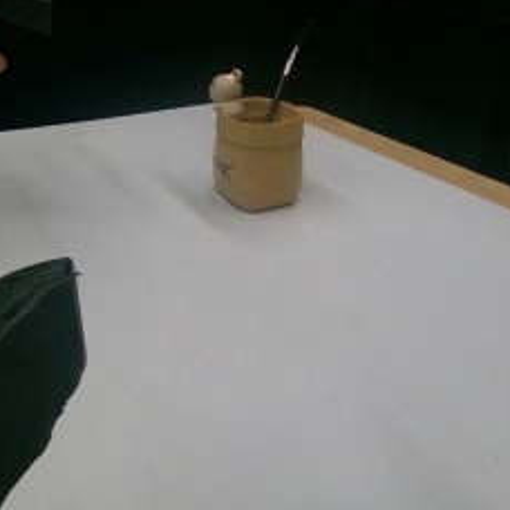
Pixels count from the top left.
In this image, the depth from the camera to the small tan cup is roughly 15.3 inches.
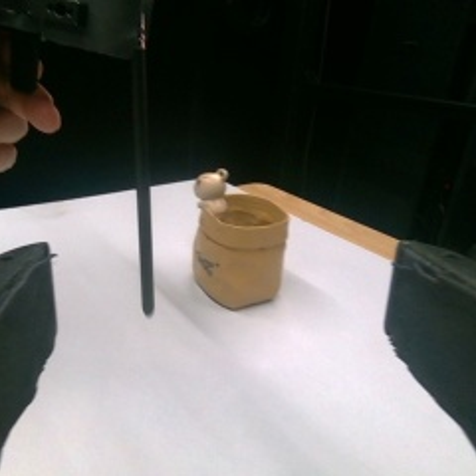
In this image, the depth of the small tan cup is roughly 13.0 inches.
